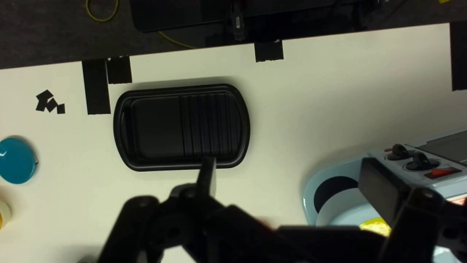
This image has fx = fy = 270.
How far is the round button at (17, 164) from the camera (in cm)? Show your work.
Real size ≈ 10.1 cm
Edges: (17, 138), (17, 183)
Size in pixels = 183 − 138 = 45 px
Distance from the camera = focal length × real size ÷ size in pixels = 270 × 10.1 ÷ 45 = 60.6 cm
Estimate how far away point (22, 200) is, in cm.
60.9
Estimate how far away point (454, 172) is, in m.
0.296
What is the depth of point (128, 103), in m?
0.529
